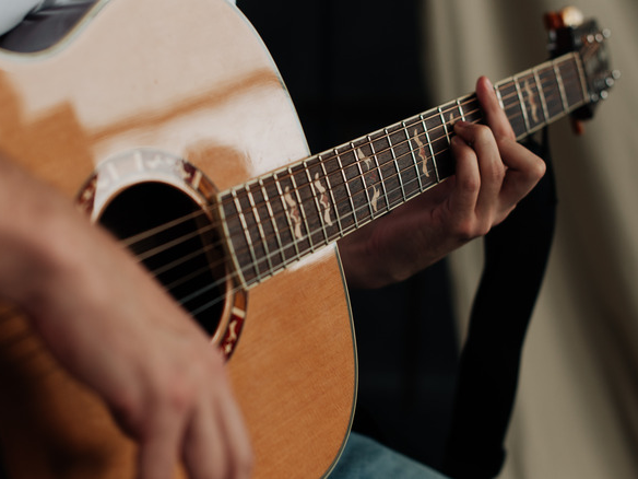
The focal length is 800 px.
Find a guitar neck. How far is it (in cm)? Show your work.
Position in the image: (376, 171)
Edge pixels: (228, 243), (582, 69)
Size in pixels = √((582 − 228)² + (243 − 69)²) = 394 px
Real size ≈ 27.7 cm
Depth = focal length × real size / size in pixels = 800 × 27.7 / 394 = 56.2 cm
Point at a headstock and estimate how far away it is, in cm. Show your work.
Position in the image: (588, 55)
Edge pixels: (567, 8), (599, 102)
Size in pixels = √((599 − 567)² + (102 − 8)²) = 99 px
Real size ≈ 9.8 cm
Depth = focal length × real size / size in pixels = 800 × 9.8 / 99 = 79.2 cm
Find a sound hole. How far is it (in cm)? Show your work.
Position in the image: (173, 246)
Edge pixels: (129, 187), (223, 316)
Size in pixels = √((223 − 129)² + (316 − 187)²) = 160 px
Real size ≈ 9.9 cm
Depth = focal length × real size / size in pixels = 800 × 9.9 / 160 = 49.5 cm
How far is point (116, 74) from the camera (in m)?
0.469
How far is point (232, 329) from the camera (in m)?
0.494
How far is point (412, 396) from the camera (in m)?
1.110
